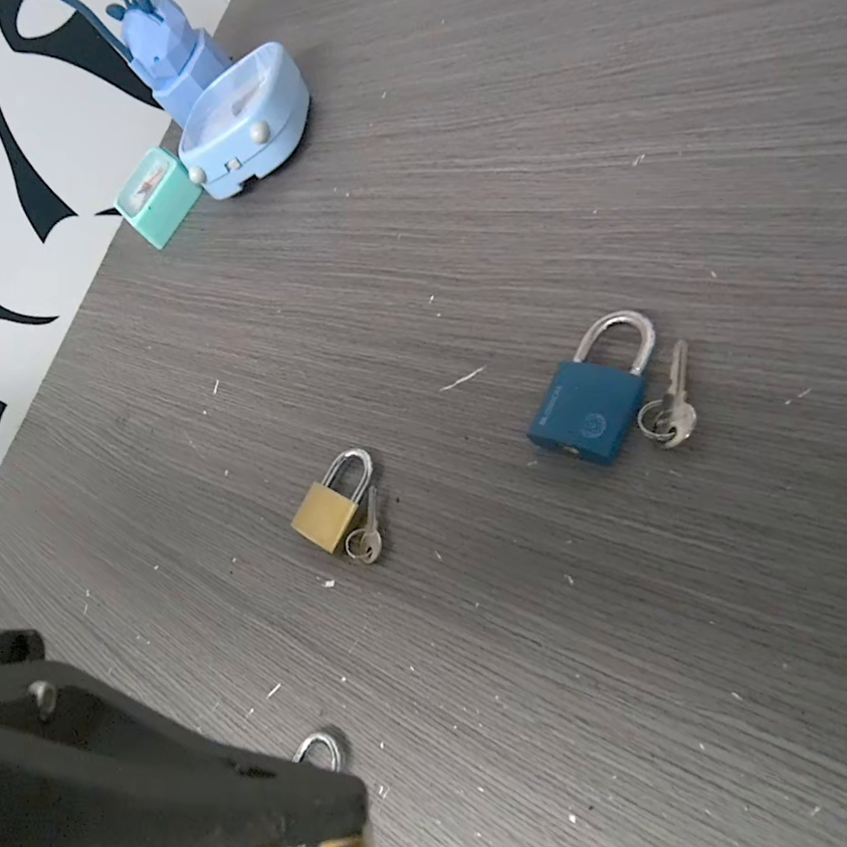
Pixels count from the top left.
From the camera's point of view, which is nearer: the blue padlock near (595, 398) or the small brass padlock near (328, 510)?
The blue padlock.
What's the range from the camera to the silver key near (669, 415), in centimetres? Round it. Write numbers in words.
Twenty-seven centimetres.
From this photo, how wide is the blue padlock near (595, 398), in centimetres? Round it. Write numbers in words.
Four centimetres.
